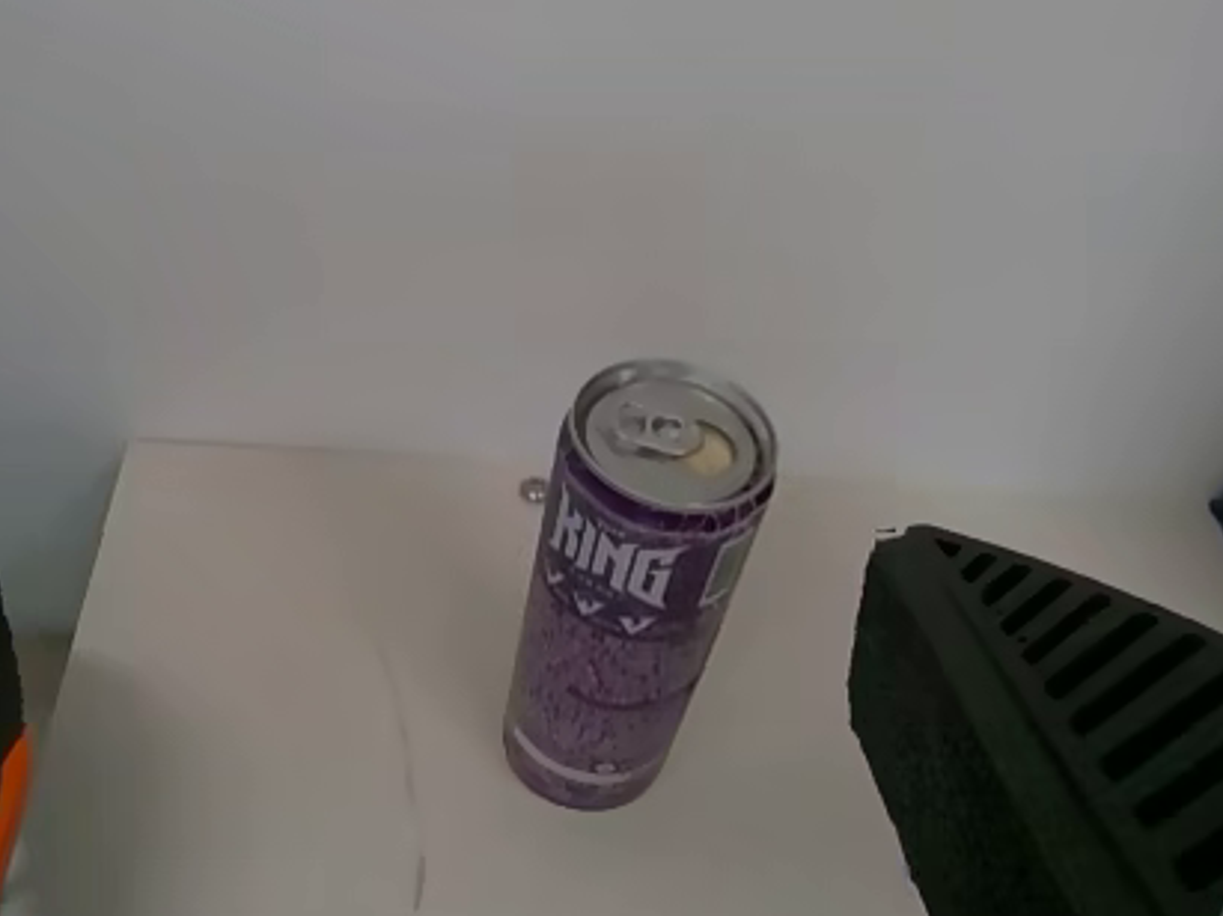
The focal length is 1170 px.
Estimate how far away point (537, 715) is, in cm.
36.5
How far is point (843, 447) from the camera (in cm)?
50.1
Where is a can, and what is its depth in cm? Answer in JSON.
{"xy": [665, 453], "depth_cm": 29.8}
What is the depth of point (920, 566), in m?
0.108
